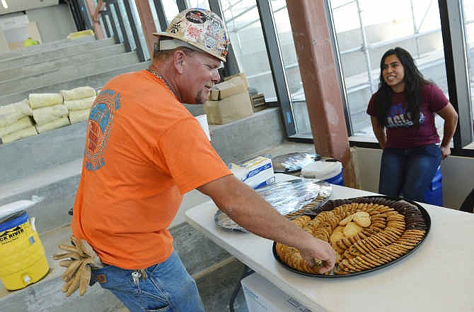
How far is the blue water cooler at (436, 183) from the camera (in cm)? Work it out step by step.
Endpoints: (439, 165), (438, 206)
Real span ≈ 25.0 cm
Span in pixels = √((439 - 438)² + (206 - 165)²) = 41 px
Focal length ≈ 360 px
Depth = focal length · real span / span in pixels = 360 · 25.0 / 41 = 219.5 cm
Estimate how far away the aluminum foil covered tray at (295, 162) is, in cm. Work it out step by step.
Endpoints: (272, 164), (319, 157)
Real span ≈ 34.0 cm
Span in pixels = √((319 - 272)² + (164 - 157)²) = 48 px
Depth = focal length · real span / span in pixels = 360 · 34.0 / 48 = 255.0 cm
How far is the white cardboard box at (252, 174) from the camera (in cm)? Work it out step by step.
Endpoints: (230, 170), (271, 159)
Real span ≈ 19.3 cm
Span in pixels = √((271 - 230)² + (170 - 159)²) = 42 px
Depth = focal length · real span / span in pixels = 360 · 19.3 / 42 = 165.4 cm
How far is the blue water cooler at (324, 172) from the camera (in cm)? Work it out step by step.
Endpoints: (300, 172), (342, 174)
Real span ≈ 23.8 cm
Span in pixels = √((342 - 300)² + (174 - 172)²) = 42 px
Depth = focal length · real span / span in pixels = 360 · 23.8 / 42 = 204.0 cm
